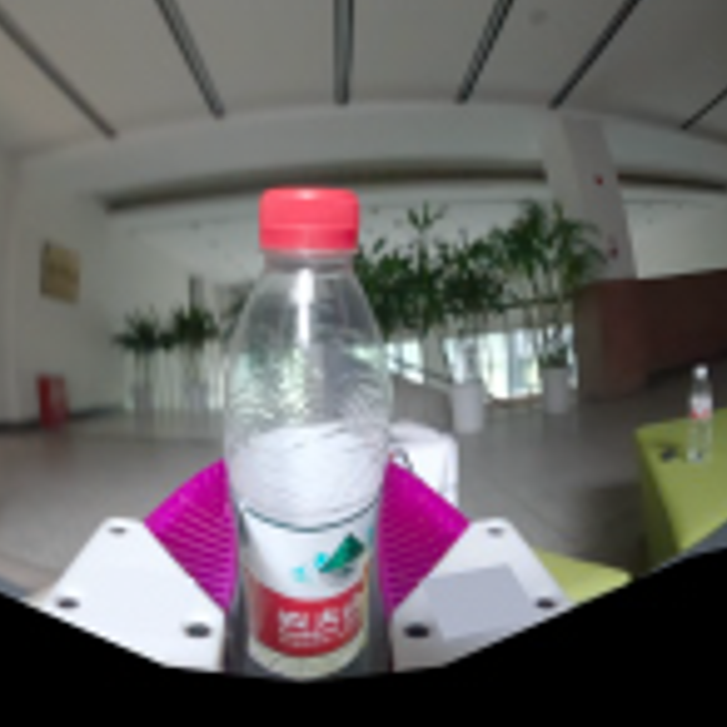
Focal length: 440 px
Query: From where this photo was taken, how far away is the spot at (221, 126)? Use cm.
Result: 371.4 cm
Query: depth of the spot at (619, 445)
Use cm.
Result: 232.1 cm
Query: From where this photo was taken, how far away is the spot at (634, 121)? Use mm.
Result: 3850 mm
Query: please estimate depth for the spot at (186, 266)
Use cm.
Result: 897.9 cm
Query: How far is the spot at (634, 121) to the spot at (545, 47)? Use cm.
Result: 204.1 cm
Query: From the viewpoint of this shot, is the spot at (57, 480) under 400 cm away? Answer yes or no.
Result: Yes
